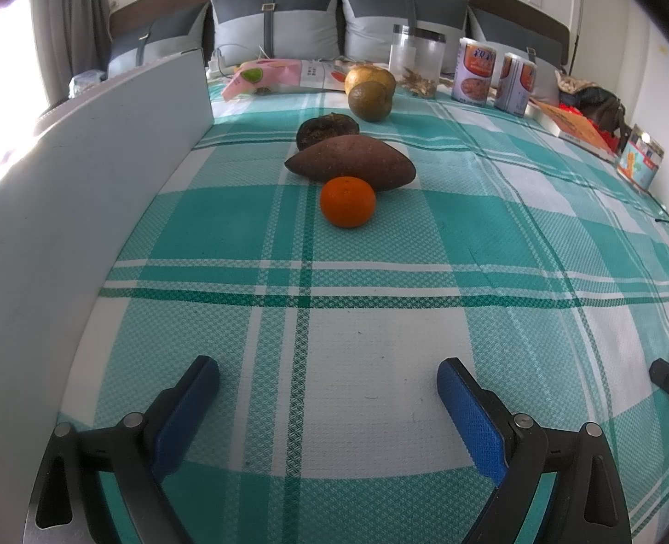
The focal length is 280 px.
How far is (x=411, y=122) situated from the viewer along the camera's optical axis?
0.936ft

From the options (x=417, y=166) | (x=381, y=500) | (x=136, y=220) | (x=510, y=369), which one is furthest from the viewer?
(x=417, y=166)

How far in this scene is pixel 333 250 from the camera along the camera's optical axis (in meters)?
0.154

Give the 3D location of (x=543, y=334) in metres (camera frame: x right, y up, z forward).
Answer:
(0.113, -0.032, 0.120)

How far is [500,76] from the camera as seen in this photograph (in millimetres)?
362

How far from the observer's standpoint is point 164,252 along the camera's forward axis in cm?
15.2

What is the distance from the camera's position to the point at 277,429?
0.315 feet

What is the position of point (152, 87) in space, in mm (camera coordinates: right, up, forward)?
(-140, 147, 154)

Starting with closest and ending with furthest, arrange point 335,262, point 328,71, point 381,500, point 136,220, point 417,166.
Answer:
point 381,500
point 335,262
point 136,220
point 417,166
point 328,71

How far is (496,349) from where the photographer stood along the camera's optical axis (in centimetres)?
11.7

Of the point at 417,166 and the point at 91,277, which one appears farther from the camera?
the point at 417,166

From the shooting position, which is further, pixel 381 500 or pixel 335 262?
pixel 335 262

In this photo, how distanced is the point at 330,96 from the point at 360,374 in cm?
36.0

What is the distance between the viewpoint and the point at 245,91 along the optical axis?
0.335 m

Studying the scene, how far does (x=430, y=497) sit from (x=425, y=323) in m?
0.078

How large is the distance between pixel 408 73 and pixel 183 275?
1.405 ft

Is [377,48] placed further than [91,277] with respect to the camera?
Yes

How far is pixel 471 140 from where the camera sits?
26.9cm

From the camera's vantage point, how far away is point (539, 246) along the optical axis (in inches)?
6.43

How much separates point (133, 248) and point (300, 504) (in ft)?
0.575

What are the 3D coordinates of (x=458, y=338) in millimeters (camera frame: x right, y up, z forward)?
(58, -31, 121)

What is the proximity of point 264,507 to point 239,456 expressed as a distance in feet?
0.074

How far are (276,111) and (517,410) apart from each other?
361 millimetres
